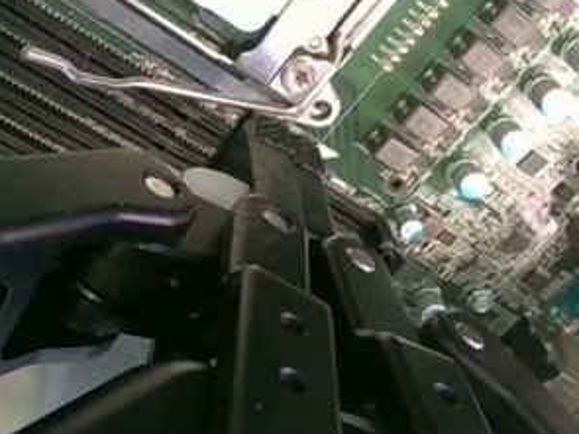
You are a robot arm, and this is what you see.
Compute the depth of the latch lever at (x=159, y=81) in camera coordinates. It's about 18.7 cm away.
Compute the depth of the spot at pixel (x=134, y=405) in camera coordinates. It's about 8.0 cm away.
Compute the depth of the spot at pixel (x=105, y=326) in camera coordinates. It's about 11.0 cm away.
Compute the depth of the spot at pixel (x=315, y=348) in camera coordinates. It's about 9.4 cm away.
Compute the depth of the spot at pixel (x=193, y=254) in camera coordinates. It's about 11.5 cm away.
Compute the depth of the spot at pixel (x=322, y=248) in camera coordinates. It's about 13.2 cm away.
